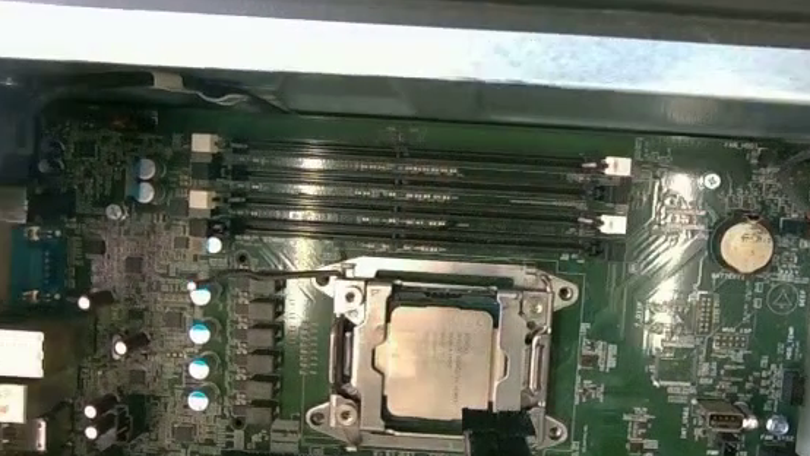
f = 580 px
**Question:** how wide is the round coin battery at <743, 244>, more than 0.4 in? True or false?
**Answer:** true

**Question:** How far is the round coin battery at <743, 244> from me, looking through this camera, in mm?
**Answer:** 219

